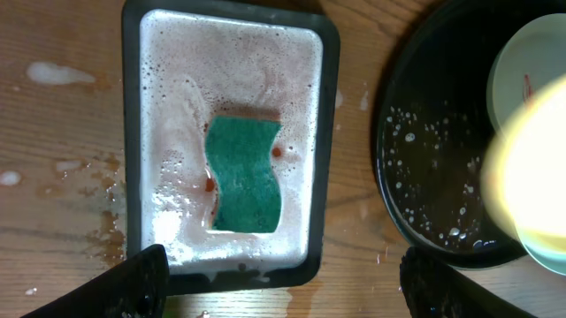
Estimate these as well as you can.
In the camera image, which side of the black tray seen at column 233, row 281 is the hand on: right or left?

right

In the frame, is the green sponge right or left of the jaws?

left

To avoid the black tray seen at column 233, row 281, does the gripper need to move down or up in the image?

up

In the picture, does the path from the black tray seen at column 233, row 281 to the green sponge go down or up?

up

